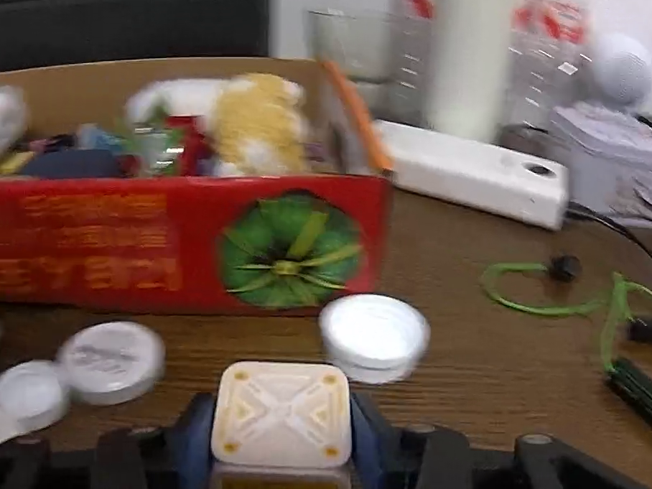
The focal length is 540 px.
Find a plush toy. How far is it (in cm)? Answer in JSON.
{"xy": [259, 131], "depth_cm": 30.7}
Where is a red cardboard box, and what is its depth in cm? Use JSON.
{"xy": [291, 241], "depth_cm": 21.1}
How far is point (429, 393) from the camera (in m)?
0.202
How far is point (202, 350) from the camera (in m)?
0.218
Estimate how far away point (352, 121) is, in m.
0.269
